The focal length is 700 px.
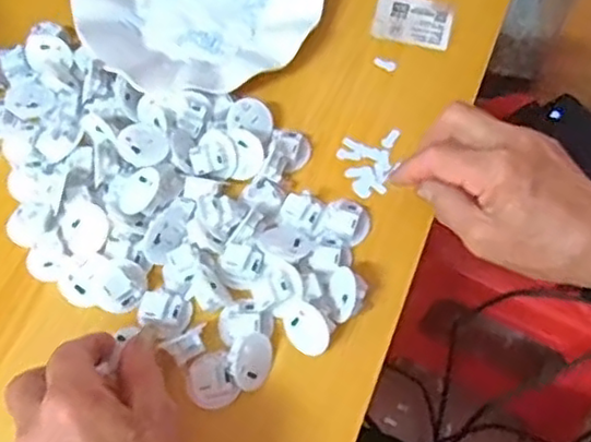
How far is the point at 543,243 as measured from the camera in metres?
0.377

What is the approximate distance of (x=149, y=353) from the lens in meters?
0.374

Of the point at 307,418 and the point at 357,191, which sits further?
the point at 357,191

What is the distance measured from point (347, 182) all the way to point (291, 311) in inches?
4.26

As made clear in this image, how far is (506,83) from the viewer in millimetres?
1094

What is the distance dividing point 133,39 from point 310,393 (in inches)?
11.63

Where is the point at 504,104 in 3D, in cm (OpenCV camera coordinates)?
(22.5, -12.6, 76.8)

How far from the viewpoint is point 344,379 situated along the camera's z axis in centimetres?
41.6

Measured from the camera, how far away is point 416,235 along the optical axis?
0.445 meters

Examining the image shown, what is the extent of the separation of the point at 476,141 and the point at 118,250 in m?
0.225

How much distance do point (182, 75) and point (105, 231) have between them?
0.458 ft

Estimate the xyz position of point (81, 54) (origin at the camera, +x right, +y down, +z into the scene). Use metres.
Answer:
(-0.155, -0.121, 0.504)

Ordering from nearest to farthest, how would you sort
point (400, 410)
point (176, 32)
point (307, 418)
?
1. point (307, 418)
2. point (176, 32)
3. point (400, 410)

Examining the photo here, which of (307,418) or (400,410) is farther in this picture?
(400,410)

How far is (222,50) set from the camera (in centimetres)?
52.7

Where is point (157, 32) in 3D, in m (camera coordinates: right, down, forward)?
(-0.105, -0.144, 0.534)

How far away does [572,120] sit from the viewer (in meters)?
0.761

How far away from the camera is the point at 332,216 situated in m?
0.451

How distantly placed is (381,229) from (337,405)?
0.116m

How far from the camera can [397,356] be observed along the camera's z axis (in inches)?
35.28

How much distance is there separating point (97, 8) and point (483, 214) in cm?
32.8

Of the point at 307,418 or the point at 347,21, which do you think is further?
the point at 347,21

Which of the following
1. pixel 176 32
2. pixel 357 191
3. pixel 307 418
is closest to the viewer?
pixel 307 418
